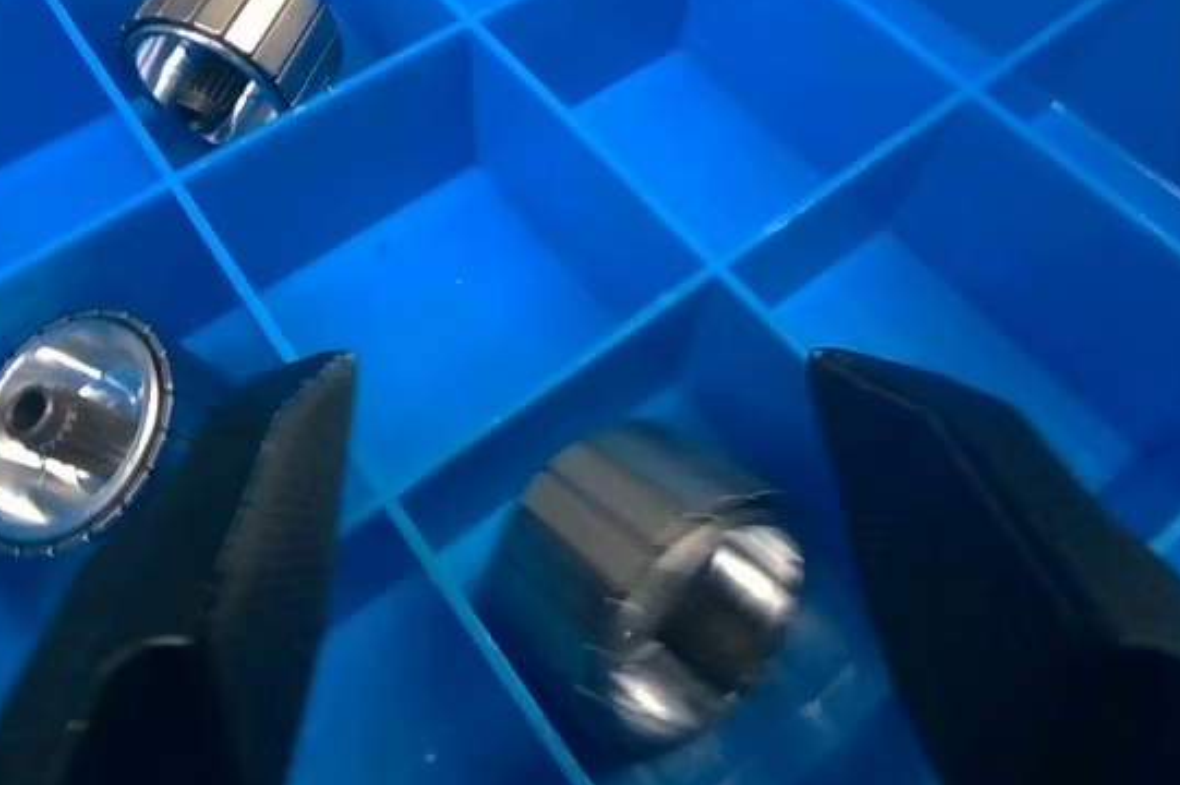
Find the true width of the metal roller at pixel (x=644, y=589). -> ~3.6 cm
